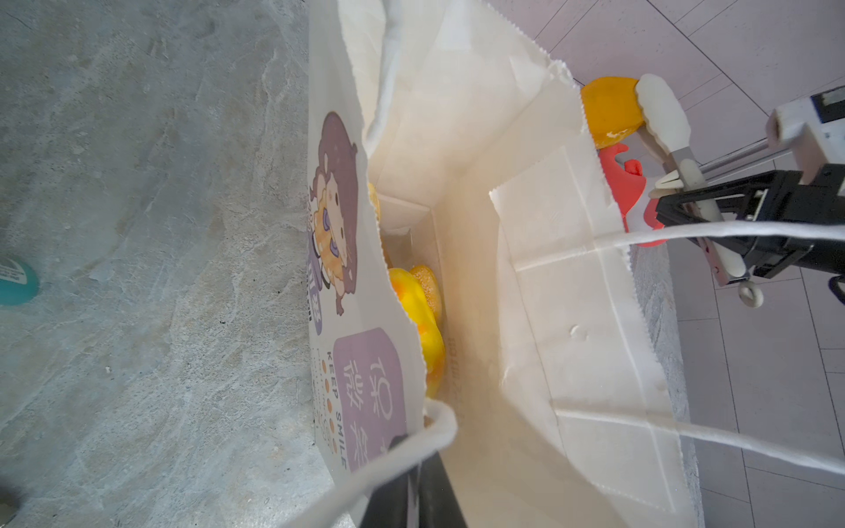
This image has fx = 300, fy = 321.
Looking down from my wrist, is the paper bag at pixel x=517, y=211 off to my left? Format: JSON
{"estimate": false}
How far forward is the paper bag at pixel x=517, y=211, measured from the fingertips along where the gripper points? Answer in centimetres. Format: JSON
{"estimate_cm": 13}
